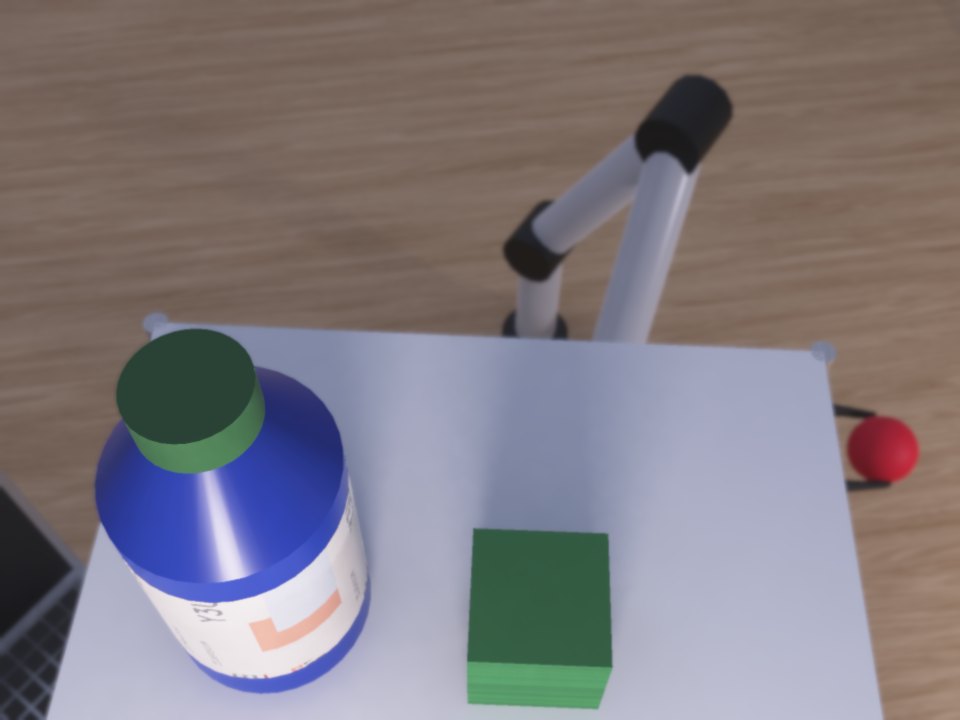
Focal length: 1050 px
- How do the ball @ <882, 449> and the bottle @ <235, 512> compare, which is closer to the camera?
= bottle
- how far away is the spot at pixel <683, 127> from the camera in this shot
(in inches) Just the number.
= 29.3
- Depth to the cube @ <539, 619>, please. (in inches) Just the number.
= 11.3
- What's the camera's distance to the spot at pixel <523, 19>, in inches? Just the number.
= 56.2
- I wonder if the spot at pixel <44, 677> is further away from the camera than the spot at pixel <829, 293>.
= No
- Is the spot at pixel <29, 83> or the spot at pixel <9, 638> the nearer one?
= spot at pixel <9, 638>
